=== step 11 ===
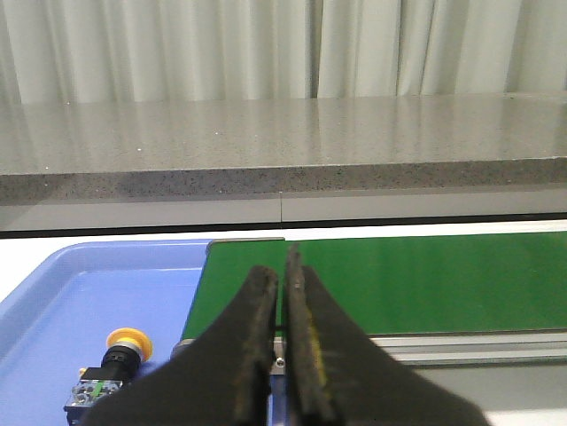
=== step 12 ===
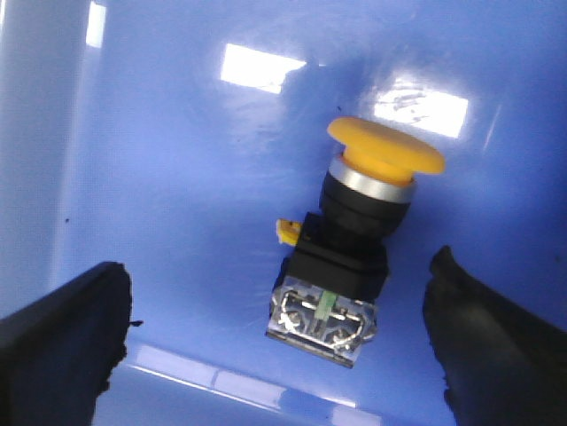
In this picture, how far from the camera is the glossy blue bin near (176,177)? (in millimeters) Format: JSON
{"answer_mm": 169}
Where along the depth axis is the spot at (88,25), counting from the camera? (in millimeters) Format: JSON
{"answer_mm": 159}
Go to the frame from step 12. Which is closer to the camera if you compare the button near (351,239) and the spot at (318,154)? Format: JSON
{"answer": "button near (351,239)"}
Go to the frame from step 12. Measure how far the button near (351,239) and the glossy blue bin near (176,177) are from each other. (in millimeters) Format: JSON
{"answer_mm": 74}
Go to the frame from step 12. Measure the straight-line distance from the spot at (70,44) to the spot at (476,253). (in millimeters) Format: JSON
{"answer_mm": 165}
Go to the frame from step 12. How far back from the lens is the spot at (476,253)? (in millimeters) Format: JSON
{"answer_mm": 160}
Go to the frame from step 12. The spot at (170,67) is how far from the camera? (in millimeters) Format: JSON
{"answer_mm": 160}
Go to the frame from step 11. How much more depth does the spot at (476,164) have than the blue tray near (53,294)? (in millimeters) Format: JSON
{"answer_mm": 130}
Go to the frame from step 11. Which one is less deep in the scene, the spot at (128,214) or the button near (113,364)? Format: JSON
{"answer": "button near (113,364)"}
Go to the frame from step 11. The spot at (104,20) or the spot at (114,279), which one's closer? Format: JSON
{"answer": "spot at (114,279)"}
